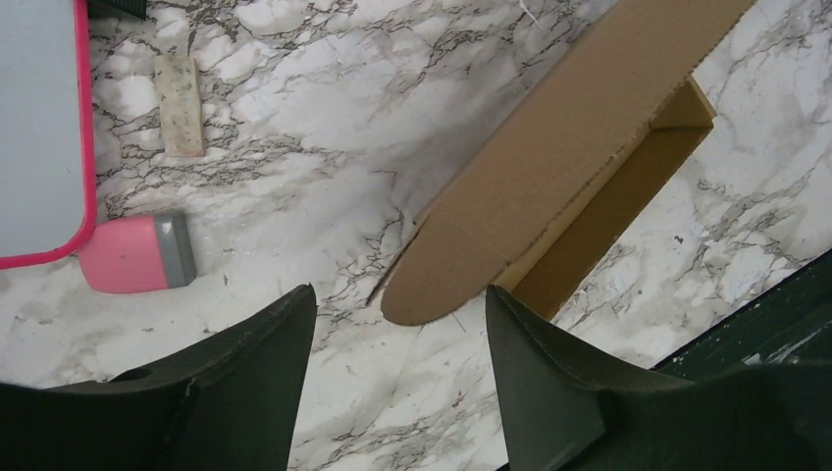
### Taking leftward in the camera view as positive, is the sideways position of the pink eraser at 136,254 minus that of the gripper negative or positive?
positive

### Which of the gripper's sides, left or right, faces away from the small beige block at 181,105 from the wrist camera's view?
right

